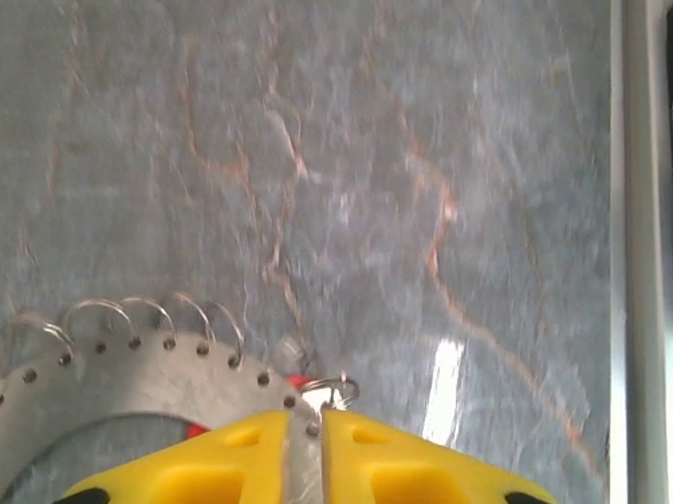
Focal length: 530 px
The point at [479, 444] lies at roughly 19 centimetres from the camera.
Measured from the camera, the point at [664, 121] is 28 centimetres away.
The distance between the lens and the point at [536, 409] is 20 centimetres.
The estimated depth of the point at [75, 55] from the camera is 22 centimetres.
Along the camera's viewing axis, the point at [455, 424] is 20 centimetres out.
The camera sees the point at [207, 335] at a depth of 19 centimetres.
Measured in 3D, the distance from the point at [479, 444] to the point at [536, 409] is 3 centimetres.
